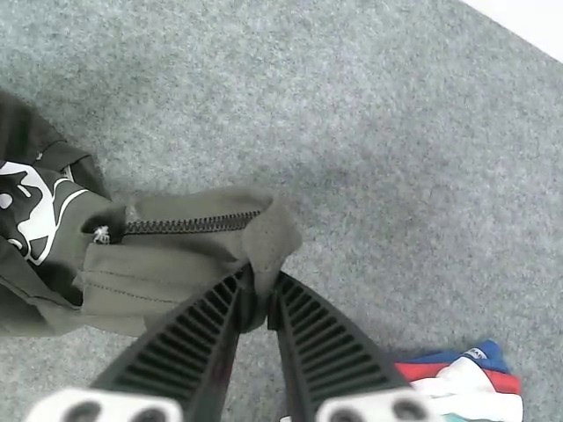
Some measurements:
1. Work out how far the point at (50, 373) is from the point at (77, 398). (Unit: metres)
The point at (50, 373) and the point at (77, 398) are 0.240 metres apart.
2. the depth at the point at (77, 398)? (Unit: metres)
The camera is separated from the point at (77, 398) by 0.072 metres.
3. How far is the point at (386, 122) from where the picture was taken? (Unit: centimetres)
Along the camera's viewing axis, the point at (386, 122) is 33.8 centimetres out.
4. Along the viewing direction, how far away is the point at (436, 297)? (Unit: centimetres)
The point at (436, 297) is at a depth of 34.0 centimetres.
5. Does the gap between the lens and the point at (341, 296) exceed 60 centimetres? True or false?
False.
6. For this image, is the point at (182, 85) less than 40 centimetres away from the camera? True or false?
True.
